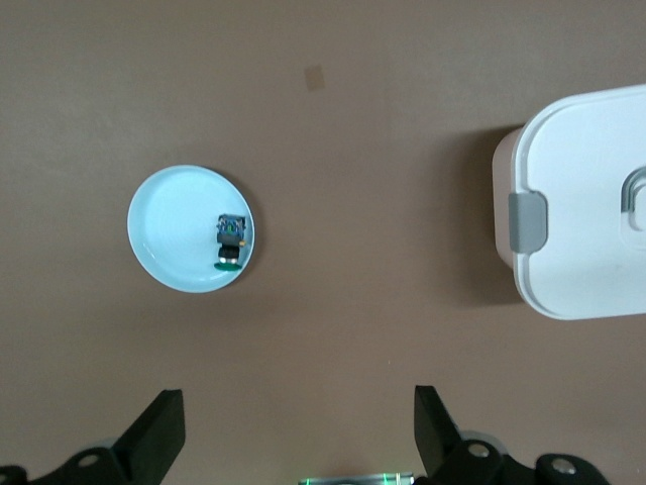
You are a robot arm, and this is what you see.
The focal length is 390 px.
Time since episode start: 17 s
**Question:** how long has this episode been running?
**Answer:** 17 s

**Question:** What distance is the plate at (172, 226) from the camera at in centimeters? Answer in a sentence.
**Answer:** It's roughly 58.0 cm from the lens.

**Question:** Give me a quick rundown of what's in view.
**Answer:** A small toy figure is on a round light blue plate at the left, on a brown surface. A white lidded container with a grey latch is partly cut off at the right. Two dark gripper fingers show at the bottom, with a strip of something shiny and greenish between them at the edge.

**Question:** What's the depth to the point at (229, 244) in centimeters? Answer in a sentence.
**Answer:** The depth is 54.6 cm.

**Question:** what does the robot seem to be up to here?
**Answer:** Possibly moving a small toy to or from a dish.

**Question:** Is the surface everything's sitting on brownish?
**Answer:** Yes, it's brown.

